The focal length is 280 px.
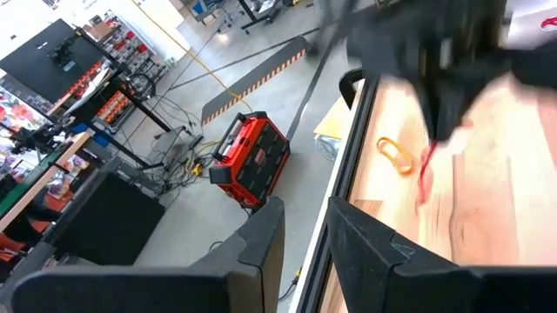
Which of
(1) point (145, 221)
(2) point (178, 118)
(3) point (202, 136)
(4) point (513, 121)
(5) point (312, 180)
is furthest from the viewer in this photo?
(2) point (178, 118)

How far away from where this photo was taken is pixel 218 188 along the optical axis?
7.257 feet

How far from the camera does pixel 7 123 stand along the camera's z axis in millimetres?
2662

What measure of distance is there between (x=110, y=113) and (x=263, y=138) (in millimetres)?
3549

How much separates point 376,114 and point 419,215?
0.674 ft

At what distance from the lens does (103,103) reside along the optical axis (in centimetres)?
250.1

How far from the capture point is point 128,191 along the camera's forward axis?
2.25 m

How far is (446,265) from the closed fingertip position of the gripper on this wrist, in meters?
0.06

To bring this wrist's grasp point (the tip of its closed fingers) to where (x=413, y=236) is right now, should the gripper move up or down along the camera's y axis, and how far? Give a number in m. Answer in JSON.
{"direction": "down", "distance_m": 0.069}

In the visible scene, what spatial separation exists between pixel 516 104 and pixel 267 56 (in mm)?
3286

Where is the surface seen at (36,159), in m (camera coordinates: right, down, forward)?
(-2.103, 0.002, 2.403)

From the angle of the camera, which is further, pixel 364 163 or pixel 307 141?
pixel 307 141

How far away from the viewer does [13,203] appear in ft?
6.45

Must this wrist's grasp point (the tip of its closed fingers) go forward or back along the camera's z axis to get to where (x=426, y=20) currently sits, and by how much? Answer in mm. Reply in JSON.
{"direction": "forward", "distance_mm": 74}

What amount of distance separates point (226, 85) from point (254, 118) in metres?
1.98

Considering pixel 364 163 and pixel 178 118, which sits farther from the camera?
pixel 178 118

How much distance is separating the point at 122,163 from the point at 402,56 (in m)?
2.62

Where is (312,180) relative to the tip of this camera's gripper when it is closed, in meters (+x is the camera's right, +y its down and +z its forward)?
(0.173, 0.106, 1.569)

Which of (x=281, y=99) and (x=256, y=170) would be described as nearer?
(x=256, y=170)

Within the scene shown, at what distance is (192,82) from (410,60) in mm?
4689

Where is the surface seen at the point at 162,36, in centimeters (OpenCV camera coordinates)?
(-221.4, -228.3, 521.9)

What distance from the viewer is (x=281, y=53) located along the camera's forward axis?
317.9 centimetres

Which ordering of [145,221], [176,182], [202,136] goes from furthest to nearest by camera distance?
[202,136] > [176,182] > [145,221]

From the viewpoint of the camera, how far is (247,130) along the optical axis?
168.4 centimetres

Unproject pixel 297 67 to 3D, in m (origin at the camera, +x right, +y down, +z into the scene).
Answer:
(0.157, -0.896, 2.747)

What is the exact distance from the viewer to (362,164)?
16.87 inches

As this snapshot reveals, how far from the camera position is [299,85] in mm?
2486
